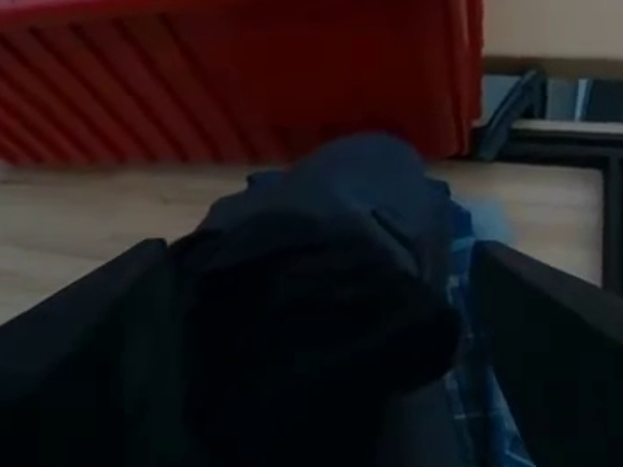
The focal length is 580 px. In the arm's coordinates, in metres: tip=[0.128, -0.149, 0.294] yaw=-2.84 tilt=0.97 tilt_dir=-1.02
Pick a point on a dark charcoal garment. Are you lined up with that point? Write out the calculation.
Dark charcoal garment: at (224, 361)
Going straight down, the gripper lands at: (410, 379)
Gap right in the image: about -0.060 m
Gap up in the image: about 0.006 m
Image right, in the arm's axes = (cos(yaw), sin(yaw)) = (cos(-2.84), sin(-2.84)) = (-0.955, -0.297)
Image up, in the arm's axes = (-sin(yaw), cos(yaw)) = (0.297, -0.955)
Move = gap right * image right + gap up * image up = -0.060 * (-0.955, -0.297) + 0.006 * (0.297, -0.955) = (0.059, 0.012) m
New position = tip + move = (0.128, -0.149) + (0.059, 0.012) = (0.187, -0.137) m
Length of the move = sqrt(0.059^2 + 0.012^2) = 0.060 m
Lined up (within 0.02 m)? 0.060 >= 0.02, so no
